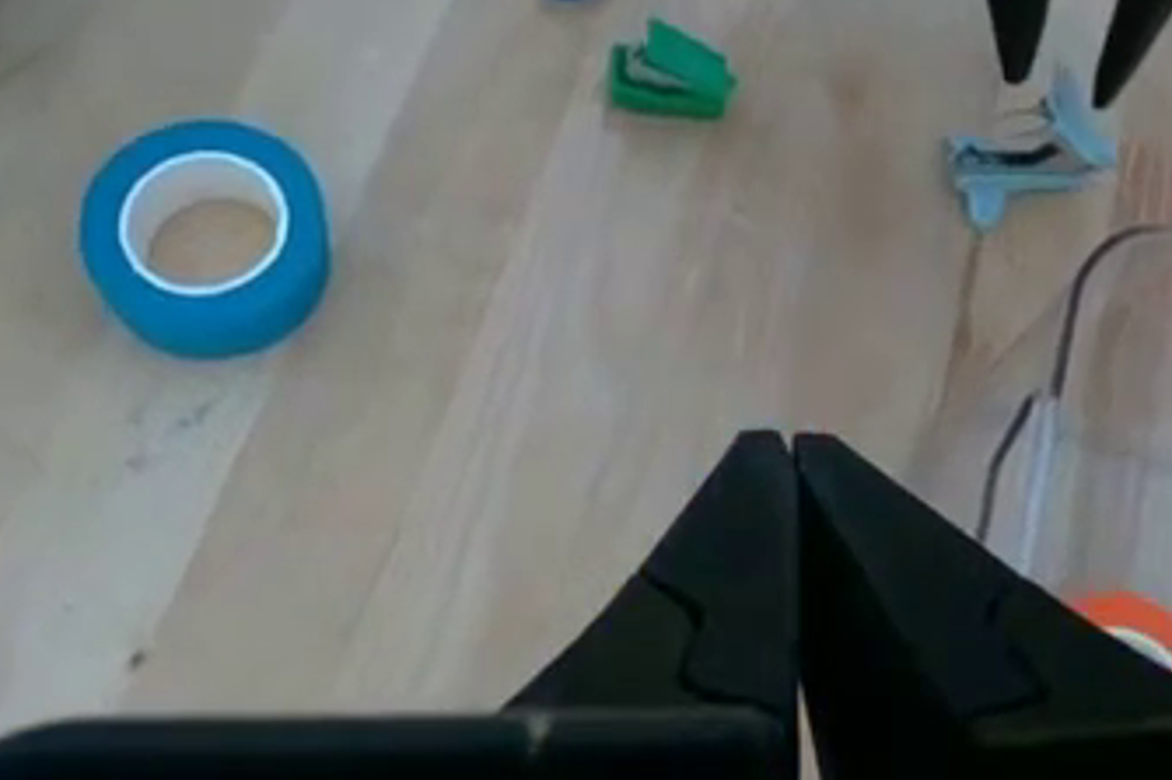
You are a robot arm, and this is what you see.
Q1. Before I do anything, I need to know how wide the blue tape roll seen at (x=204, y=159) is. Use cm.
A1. That'd be about 6.1 centimeters.

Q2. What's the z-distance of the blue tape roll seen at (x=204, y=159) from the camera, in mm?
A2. The blue tape roll seen at (x=204, y=159) sits about 307 millimeters away.

